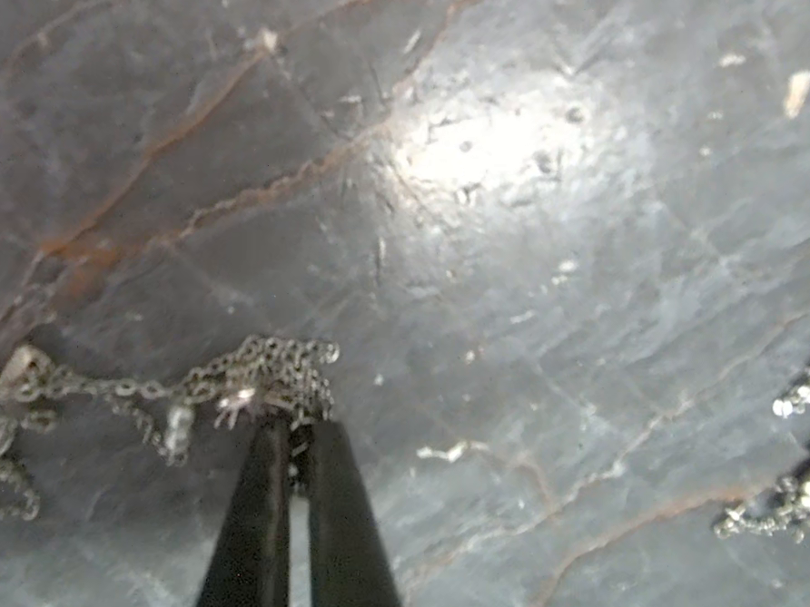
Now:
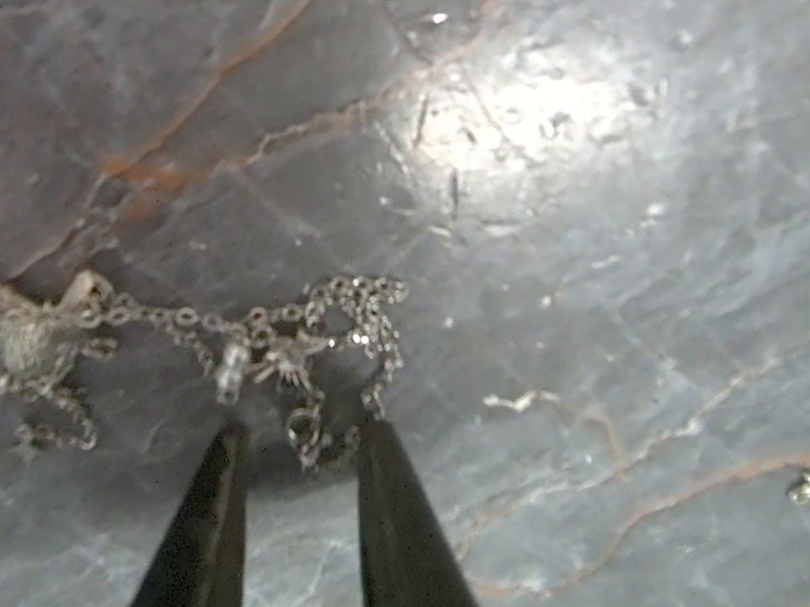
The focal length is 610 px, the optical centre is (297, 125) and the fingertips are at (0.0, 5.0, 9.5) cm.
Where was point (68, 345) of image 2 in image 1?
[7, 419]
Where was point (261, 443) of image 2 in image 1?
[202, 504]
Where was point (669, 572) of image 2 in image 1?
out of view
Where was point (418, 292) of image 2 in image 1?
[348, 352]
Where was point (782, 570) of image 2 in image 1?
[713, 602]
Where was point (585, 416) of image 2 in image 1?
[515, 463]
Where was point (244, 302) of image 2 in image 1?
[181, 368]
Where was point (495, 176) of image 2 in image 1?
[414, 241]
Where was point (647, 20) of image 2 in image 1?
[545, 96]
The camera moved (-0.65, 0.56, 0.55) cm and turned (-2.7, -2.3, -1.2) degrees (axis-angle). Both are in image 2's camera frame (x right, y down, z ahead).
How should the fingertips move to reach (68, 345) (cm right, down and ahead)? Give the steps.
Same point in image 1: (7, 419)
Lens distortion: small
Without the rotation = (7, 419) rotated by (2.7, 2.3, 1.2) degrees = (37, 374)
Parallax in x = 37 − 68 = -31 px
Pixels from centre = 37 − 297 = -260 px
Depth = (focal length × move right − pixels from centre × move ahead) / parallax = (610 × (-0.65) − (-260) × 0.55) / (-31) = (-396.5 − (-143)) / (-31) = -253.5 / (-31) = 8.2 cm
Right of the camera = (x − centre x) × depth / focal length = (68 − 297) × 8.2 / 610 = -3.1 cm
Down from the camera = (y − centre y) × depth / focal length = (345 − 125) × 8.2 / 610 = 3.0 cm
Offset = (right, down, depth) − fingertips = (-3.1, 3.0, 8.2) − (0.0, 5.0, 9.5) = (-3.1, -2.0, -1.3) cm
Between the fingers? no
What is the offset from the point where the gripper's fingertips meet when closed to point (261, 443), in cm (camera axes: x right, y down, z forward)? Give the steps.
Same point in image 1: (202, 504)
Lens distortion: small
Without the rotation = (202, 504) rotated by (2.7, 2.3, 1.2) degrees = (222, 462)
Parallax in x = 222 − 261 = -39 px
Pixels from centre = 222 − 297 = -75 px
Depth = (focal length × move right − pixels from centre × move ahead) / parallax = (610 × (-0.65) − (-75) × 0.55) / (-39) = (-396.5 − (-41.25)) / (-39) = -355.25 / (-39) = 9.1 cm
Right of the camera ≈ -0.5 cm
Down from the camera ≈ 4.5 cm
Offset = (right, down, depth) − fingertips = (-0.5, 4.5, 9.1) − (0.0, 5.0, 9.5) = (-0.5, -0.5, -0.4) cm
Between the fingers? yes
